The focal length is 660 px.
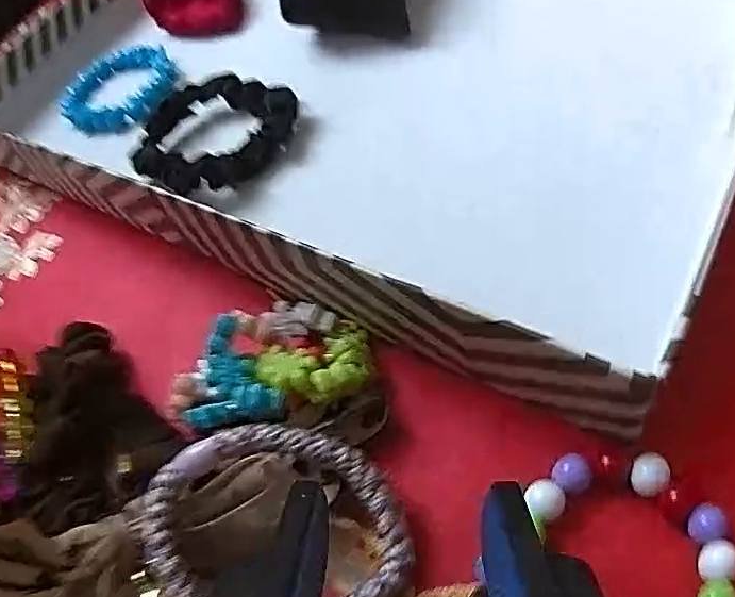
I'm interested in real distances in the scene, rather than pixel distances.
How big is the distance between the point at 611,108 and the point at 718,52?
6.0 cm

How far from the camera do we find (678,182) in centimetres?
18.8

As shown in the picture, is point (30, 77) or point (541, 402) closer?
point (541, 402)

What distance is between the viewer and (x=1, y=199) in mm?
279

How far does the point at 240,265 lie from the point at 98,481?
0.075m

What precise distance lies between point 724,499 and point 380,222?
0.129 meters

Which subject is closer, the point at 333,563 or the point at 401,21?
the point at 333,563

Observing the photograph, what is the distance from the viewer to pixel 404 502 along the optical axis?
0.508 ft

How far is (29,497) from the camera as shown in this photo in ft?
0.490

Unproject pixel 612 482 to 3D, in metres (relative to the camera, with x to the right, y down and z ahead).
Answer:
(0.058, 0.043, 0.143)

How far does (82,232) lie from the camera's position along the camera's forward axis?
0.245 metres

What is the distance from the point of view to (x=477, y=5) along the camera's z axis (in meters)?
0.266

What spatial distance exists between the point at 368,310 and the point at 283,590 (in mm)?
87

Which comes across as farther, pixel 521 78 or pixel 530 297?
pixel 521 78

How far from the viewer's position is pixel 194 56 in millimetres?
297

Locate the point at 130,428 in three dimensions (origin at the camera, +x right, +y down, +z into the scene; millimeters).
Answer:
(-64, 34, 167)

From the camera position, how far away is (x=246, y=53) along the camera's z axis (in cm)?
28.5

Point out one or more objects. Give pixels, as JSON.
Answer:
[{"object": "braided ring", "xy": [282, 519]}]
